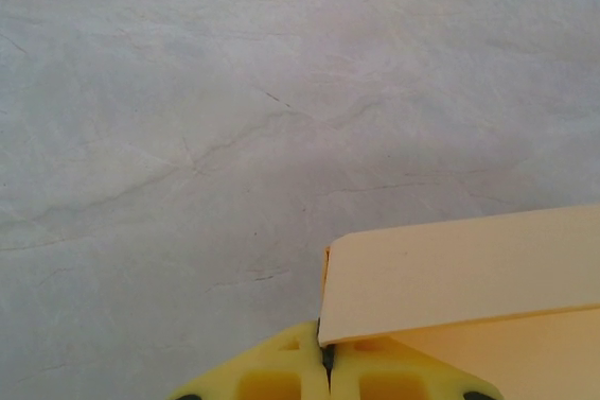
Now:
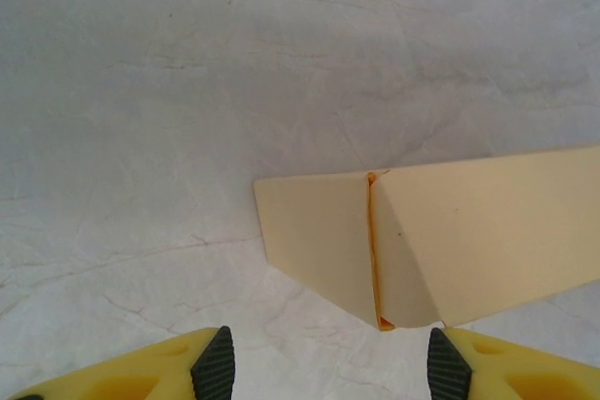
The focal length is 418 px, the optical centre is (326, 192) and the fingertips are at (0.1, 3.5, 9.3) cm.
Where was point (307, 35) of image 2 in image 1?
[379, 219]
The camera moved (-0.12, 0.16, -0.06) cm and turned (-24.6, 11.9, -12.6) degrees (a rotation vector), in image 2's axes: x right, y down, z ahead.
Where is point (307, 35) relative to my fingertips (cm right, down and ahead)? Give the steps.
Same point in image 1: (379, 219)
Lens distortion: small
Without the rotation = (379, 219) rotated by (24.6, -11.9, 12.6) degrees = (305, 35)
Disparity in x = 305 - 307 = -2 px, too small to triangulate
Estimated depth ≈ 21.4 cm
Right of the camera = (x - centre x) × depth / focal length = (307 - 326) × 21.4 / 418 = -1.0 cm
Down from the camera = (y - centre y) × depth / focal length = (35 - 192) × 21.4 / 418 = -8.0 cm
Offset = (right, down, depth) - fingertips = (-1.0, -8.0, 21.4) - (0.1, 3.5, 9.3) = (-1.1, -11.5, 12.1) cm
Between the fingers? no
